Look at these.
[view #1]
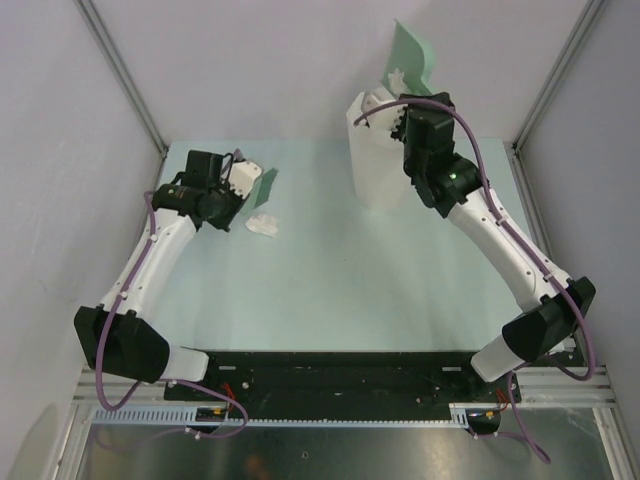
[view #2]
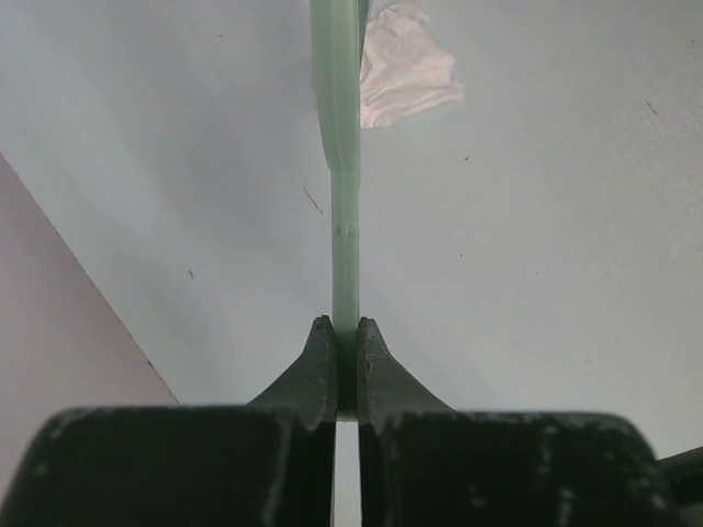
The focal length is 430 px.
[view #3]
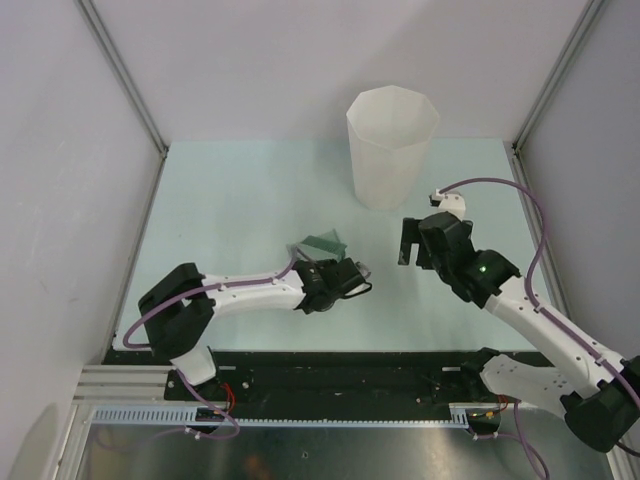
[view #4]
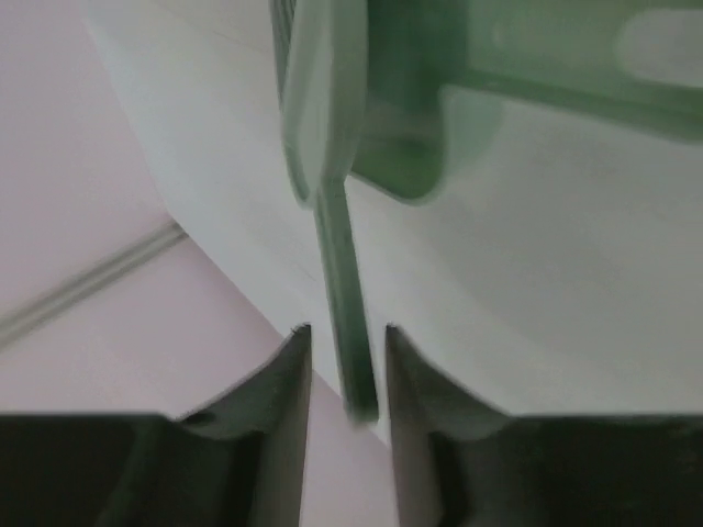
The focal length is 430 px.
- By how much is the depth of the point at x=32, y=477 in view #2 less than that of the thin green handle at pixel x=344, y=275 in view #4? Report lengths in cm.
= 11
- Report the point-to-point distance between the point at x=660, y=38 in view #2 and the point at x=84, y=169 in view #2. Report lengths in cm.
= 46
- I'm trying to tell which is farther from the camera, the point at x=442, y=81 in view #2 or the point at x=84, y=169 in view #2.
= point at x=84, y=169 in view #2
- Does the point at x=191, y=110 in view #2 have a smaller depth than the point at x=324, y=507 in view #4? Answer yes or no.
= yes
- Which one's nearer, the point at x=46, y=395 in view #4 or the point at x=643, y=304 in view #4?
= point at x=643, y=304 in view #4
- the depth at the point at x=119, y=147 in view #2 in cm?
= 38
